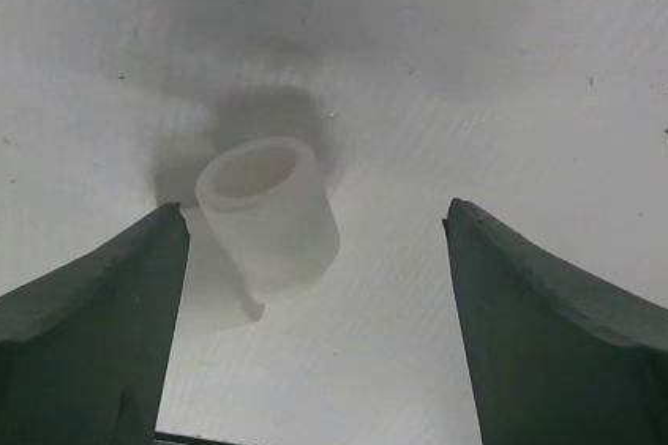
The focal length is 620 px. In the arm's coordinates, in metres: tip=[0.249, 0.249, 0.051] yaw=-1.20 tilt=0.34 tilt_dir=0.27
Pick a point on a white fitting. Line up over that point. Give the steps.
White fitting: at (262, 194)
Spot straight below the gripper: (315, 177)
Gap right in the image ≈ -0.013 m
Gap up in the image ≈ 0.001 m
Image right, in the arm's axes = (cos(yaw), sin(yaw)) = (cos(-1.20), sin(-1.20)) = (0.362, -0.932)
Image up, in the arm's axes = (-sin(yaw), cos(yaw)) = (0.932, 0.362)
Move = gap right × image right + gap up × image up = -0.013 × (0.362, -0.932) + 0.001 × (0.932, 0.362) = (-0.004, 0.012) m
New position = tip + move = (0.249, 0.249) + (-0.004, 0.012) = (0.245, 0.261) m
Distance to move = √((-0.004)² + 0.012²) = 0.013 m
Lined up before the move (within 0.02 m)? 0.013 < 0.02, so yes
